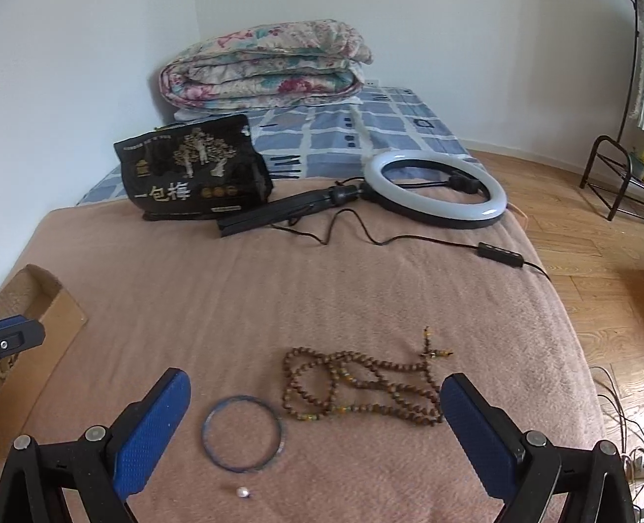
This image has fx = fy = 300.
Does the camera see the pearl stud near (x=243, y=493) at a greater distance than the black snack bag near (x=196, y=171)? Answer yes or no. no
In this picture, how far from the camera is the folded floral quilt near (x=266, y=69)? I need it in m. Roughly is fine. 0.88 meters
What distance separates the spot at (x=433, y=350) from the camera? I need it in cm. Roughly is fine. 27 centimeters
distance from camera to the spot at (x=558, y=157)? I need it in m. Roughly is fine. 1.39 meters
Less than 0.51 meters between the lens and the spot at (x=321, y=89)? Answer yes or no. no
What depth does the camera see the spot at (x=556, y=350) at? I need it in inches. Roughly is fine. 10 inches
